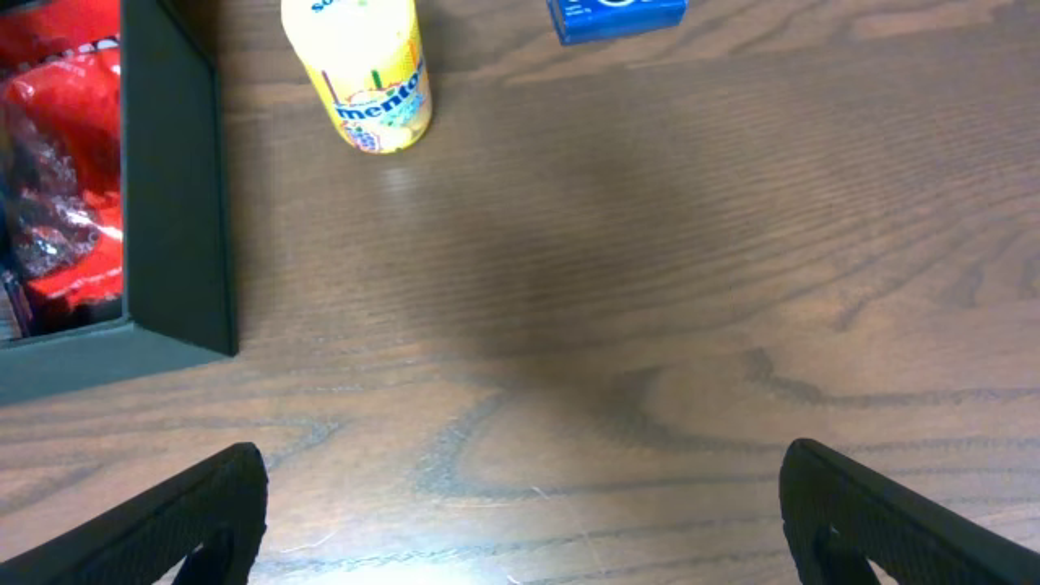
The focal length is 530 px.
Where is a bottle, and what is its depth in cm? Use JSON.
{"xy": [355, 41], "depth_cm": 21.8}
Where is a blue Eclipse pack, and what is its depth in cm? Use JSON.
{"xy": [579, 26], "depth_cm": 30.8}
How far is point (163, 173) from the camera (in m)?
0.234
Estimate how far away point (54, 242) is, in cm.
22.8
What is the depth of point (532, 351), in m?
0.270
